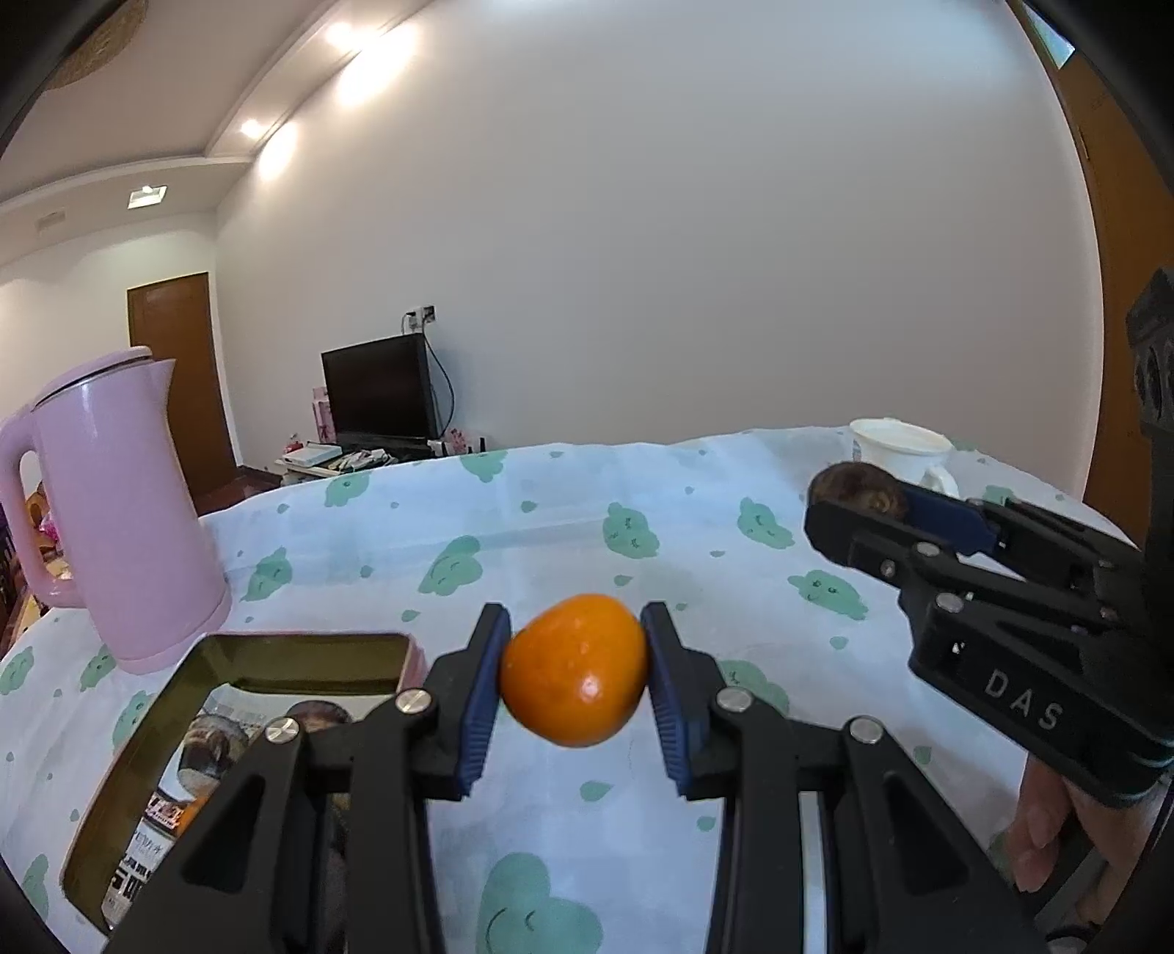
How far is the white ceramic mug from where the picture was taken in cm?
Approximately 27.5 cm
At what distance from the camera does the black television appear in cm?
Approximately 178.9 cm
